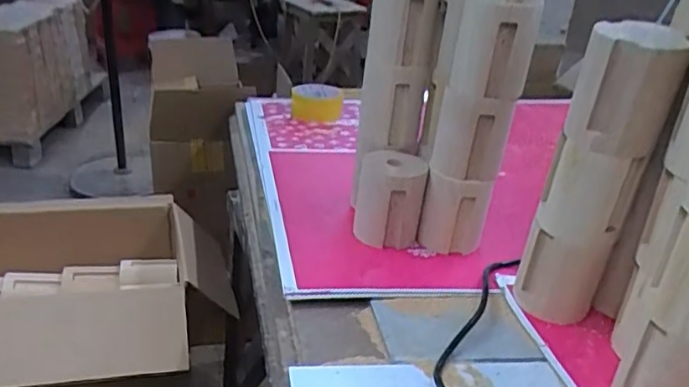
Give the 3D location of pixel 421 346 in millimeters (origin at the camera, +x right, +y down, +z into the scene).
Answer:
(75, 151, 613)

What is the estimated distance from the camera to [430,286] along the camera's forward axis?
709mm

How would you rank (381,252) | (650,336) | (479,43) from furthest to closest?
(381,252) > (479,43) > (650,336)

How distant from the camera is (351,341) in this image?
2.055 feet

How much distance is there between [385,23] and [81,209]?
62.9 centimetres

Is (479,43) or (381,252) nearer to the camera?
(479,43)

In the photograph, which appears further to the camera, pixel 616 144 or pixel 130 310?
pixel 130 310

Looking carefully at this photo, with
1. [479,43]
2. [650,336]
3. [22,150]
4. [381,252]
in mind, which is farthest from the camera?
[22,150]

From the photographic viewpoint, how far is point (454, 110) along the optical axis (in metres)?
0.764

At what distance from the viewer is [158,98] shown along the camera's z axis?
1.432 metres

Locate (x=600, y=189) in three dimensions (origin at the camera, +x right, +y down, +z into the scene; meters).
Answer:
(0.240, -0.003, 0.606)

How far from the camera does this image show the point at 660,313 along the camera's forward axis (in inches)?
20.80

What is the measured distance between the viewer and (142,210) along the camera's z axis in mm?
1079

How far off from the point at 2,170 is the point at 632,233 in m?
2.515

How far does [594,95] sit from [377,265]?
31.3cm

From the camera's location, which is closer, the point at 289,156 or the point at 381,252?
the point at 381,252

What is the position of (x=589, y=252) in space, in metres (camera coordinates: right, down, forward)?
(0.243, 0.059, 0.638)

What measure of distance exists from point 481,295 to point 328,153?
48.8cm

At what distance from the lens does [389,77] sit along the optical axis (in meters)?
0.831

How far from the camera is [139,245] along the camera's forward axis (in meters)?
1.139

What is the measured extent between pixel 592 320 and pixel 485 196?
0.181m

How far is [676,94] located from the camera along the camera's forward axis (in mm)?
565

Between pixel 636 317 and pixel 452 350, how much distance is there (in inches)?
6.59
